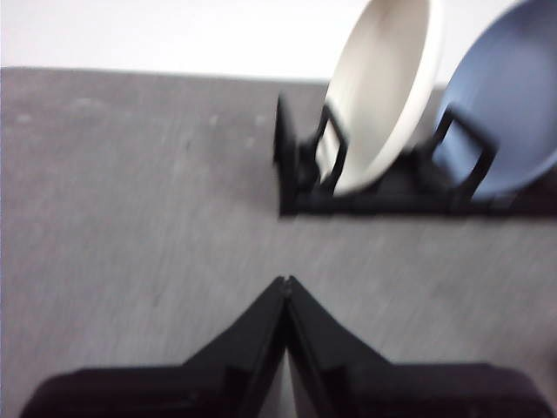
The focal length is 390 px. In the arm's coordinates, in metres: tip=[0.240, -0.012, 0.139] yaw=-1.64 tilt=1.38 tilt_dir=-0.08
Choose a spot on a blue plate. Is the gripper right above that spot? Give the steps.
Blue plate: at (509, 122)
Spot straight below the gripper: below the image
Error right in the image ≈ 0.237 m
Error up in the image ≈ 0.314 m
Image right, in the arm's axes = (cos(yaw), sin(yaw)) = (cos(-1.64), sin(-1.64)) = (-0.069, -0.998)
Image up, in the arm's axes = (-sin(yaw), cos(yaw)) = (0.998, -0.069)
Move = error right * image right + error up * image up = 0.237 * (-0.069, -0.998) + 0.314 * (0.998, -0.069) = (0.297, -0.258) m
Goal = tip + move = (0.240, -0.012) + (0.297, -0.258) = (0.537, -0.270) m
Length of the move = sqrt(0.297^2 + (-0.258)^2) = 0.393 m
Lined up (within 0.02 m)? 0.393 >= 0.02, so no
